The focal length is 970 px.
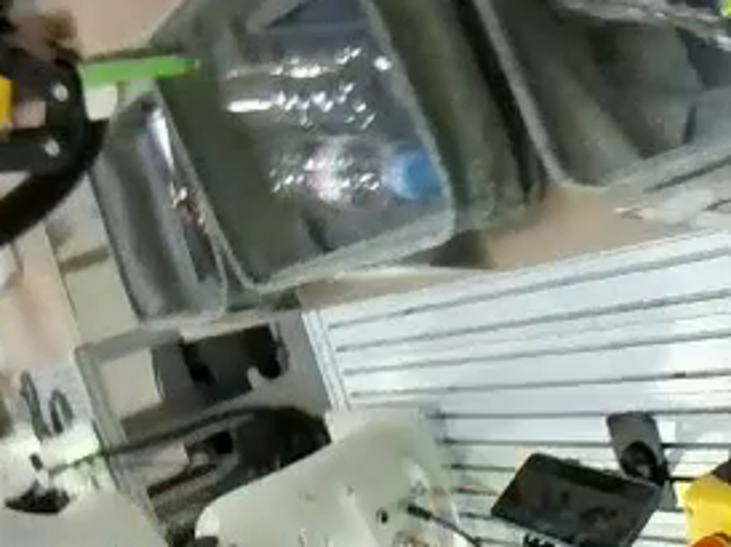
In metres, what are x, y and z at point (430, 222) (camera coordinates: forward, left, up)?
(0.580, -0.039, 0.031)

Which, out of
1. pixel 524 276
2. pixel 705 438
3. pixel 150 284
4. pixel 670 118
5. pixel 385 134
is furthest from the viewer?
pixel 150 284

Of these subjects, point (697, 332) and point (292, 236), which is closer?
point (697, 332)

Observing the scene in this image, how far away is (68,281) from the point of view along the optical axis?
7.884 ft

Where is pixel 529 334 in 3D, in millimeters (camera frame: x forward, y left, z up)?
(860, -148, -55)

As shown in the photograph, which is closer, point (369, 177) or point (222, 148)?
point (369, 177)

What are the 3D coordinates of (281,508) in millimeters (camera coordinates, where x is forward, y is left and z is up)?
(1034, 94, -256)

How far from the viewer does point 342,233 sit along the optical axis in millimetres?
759

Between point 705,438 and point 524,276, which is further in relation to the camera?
point 524,276

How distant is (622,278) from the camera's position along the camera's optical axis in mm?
743

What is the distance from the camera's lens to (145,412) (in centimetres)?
252.0

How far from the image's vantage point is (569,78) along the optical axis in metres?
0.463

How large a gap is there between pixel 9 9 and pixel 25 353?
2.789 meters

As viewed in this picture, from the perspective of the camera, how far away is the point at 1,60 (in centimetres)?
29.7

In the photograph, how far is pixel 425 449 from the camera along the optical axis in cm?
105.1

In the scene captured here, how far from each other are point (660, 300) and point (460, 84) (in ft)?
0.932

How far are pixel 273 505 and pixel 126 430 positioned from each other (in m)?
1.502

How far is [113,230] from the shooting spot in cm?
106.1

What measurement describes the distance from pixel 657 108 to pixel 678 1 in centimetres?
8.2

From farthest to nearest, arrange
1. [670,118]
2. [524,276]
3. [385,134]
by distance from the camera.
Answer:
[524,276] > [385,134] > [670,118]

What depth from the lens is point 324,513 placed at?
1.037 m

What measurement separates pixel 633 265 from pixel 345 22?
287mm

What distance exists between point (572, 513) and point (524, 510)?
51 millimetres
